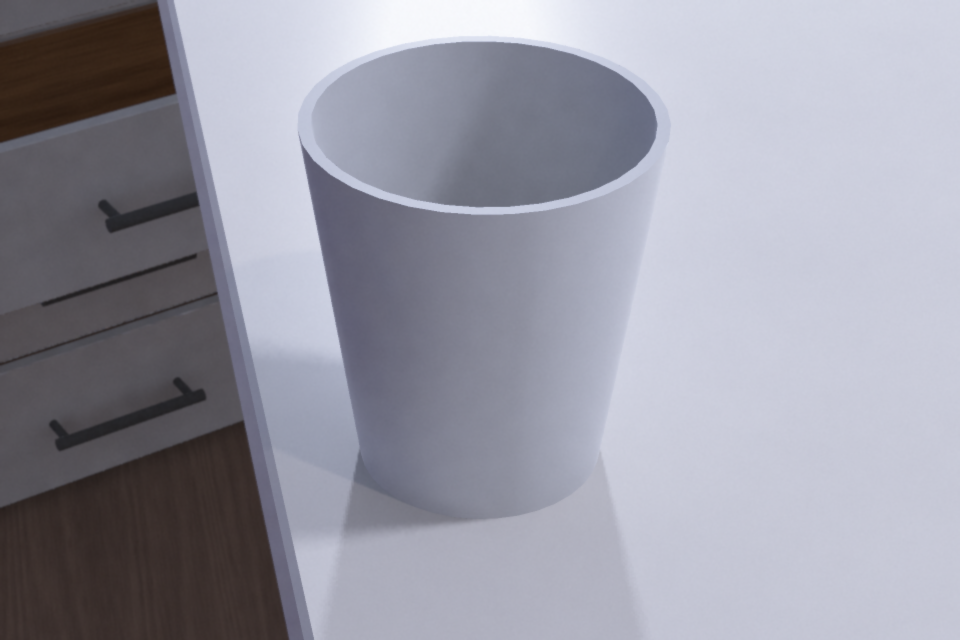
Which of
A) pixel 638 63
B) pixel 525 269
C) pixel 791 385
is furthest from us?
pixel 638 63

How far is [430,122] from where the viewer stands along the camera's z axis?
21.96 inches

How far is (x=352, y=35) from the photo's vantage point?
2.479 ft

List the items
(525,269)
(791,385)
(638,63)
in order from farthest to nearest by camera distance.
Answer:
(638,63) > (791,385) > (525,269)

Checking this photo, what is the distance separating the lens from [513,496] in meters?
0.54

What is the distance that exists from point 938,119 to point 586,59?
20.3 centimetres

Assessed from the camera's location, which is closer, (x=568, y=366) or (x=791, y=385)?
(x=568, y=366)

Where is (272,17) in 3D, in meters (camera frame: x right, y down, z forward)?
(-0.069, -0.100, 0.766)

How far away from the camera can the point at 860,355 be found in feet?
1.98

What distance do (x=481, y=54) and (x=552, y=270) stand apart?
0.08 metres

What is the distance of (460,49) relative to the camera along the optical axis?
0.55 m

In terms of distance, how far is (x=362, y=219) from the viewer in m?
0.50

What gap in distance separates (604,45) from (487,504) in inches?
9.88

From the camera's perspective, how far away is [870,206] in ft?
2.19

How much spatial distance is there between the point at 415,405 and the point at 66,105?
1388 mm

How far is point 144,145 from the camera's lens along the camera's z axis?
5.516ft

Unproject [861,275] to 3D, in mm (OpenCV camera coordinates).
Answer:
(105, -12, 636)

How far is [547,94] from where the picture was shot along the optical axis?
0.55 m

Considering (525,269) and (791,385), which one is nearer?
(525,269)

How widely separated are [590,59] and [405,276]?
0.08 meters

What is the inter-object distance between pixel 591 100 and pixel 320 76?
0.658 ft

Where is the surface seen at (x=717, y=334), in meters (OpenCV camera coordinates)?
(0.063, 0.004, 0.611)
